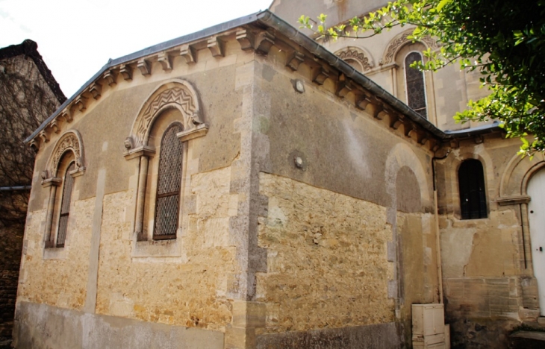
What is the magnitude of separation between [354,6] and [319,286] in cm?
924

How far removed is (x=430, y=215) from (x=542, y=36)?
5777 mm

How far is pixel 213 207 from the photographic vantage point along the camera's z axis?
621 centimetres

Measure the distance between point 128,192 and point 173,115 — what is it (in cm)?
145

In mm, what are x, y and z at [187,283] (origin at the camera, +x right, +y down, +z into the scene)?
(-1117, 1441, 6297)

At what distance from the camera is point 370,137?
853cm

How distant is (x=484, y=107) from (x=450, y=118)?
14.1ft

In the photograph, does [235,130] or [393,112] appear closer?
[235,130]

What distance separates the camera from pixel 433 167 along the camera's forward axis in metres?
10.6

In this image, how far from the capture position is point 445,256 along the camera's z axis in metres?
10.1

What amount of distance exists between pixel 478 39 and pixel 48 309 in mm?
8750

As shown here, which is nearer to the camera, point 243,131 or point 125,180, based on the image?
point 243,131

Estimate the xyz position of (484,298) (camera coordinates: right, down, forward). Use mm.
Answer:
(4226, 2473, 9508)

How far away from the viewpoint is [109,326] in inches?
295

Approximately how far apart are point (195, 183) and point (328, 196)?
2003 mm

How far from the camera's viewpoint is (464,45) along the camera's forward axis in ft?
19.9

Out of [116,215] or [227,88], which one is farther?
[116,215]

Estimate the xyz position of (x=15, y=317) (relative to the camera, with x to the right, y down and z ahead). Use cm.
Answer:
(-565, 314, 1050)

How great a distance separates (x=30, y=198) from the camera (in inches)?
442

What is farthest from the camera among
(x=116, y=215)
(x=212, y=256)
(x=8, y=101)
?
(x=8, y=101)

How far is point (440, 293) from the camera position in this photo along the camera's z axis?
9.85 metres

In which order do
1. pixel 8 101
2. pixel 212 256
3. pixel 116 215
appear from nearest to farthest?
1. pixel 212 256
2. pixel 116 215
3. pixel 8 101

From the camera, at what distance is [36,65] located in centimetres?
1374
